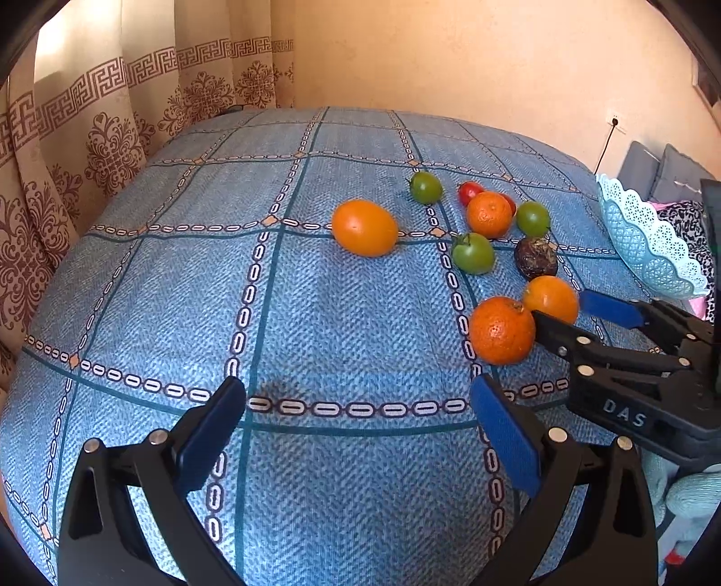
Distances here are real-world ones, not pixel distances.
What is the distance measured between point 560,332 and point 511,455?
7.7cm

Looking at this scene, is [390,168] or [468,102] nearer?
[390,168]

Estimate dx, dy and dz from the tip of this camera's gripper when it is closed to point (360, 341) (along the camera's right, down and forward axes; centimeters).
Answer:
(0.2, -1.2, 1.4)

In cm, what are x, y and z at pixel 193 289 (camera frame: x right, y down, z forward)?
(-10.3, -0.5, 15.3)

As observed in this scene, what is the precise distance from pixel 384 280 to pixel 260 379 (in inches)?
3.69

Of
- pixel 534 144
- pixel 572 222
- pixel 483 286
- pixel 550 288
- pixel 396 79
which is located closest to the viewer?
pixel 550 288

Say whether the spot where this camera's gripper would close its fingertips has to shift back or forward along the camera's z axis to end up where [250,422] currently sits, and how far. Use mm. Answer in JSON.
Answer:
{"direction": "back", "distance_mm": 19}

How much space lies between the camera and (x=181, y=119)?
342 mm

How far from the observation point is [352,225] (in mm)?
165

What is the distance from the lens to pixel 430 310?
161 millimetres

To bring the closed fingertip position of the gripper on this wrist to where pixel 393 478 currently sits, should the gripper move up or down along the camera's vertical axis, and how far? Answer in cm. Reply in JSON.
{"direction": "down", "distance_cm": 4.4}

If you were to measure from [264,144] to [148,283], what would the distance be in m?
0.23

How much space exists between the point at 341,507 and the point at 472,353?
10.5 cm

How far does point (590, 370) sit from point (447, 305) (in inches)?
3.77

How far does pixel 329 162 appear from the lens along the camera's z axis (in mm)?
260

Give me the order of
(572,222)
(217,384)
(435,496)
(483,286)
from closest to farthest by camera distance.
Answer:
1. (435,496)
2. (217,384)
3. (483,286)
4. (572,222)

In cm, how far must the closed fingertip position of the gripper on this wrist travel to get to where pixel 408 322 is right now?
4.3

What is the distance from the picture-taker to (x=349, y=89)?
2.800ft

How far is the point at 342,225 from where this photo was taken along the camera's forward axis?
16.7cm

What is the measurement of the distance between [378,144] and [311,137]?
84 mm

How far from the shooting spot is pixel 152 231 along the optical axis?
0.18 meters

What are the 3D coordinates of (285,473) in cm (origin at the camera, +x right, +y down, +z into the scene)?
(-3.1, 7.5, 9.9)

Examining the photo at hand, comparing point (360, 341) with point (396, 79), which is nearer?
point (360, 341)

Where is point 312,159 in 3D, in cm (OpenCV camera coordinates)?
(-4.8, -14.5, 26.2)

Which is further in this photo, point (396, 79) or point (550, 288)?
point (396, 79)

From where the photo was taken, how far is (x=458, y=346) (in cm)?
14.7

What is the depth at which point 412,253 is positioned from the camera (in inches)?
7.42
